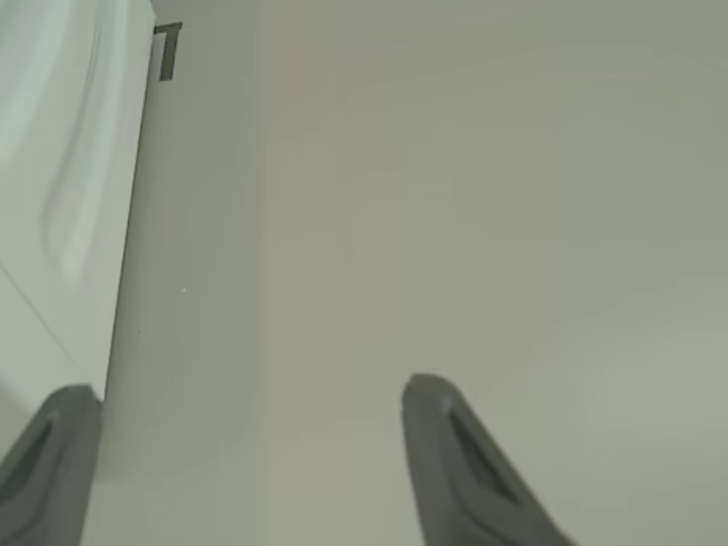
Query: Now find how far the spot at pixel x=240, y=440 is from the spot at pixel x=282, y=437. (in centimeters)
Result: Around 2.5 centimeters.
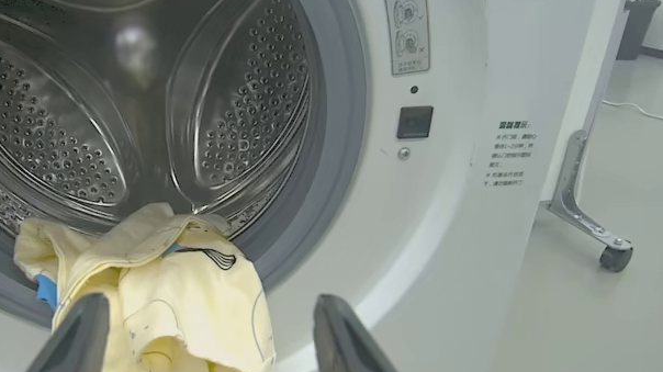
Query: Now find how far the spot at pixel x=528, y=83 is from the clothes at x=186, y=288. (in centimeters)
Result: Around 27.5 centimeters.
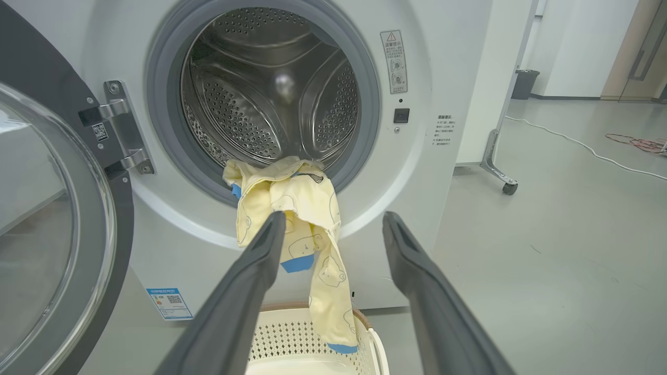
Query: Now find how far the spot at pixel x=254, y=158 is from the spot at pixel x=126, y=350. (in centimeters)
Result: Around 51.9 centimeters.
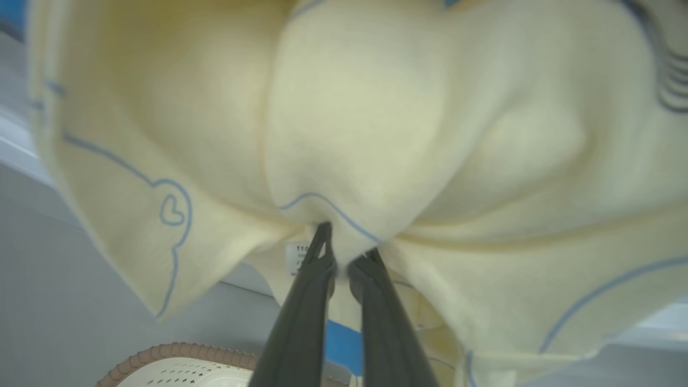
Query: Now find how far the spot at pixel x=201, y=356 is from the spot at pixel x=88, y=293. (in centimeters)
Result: Around 26.6 centimeters.
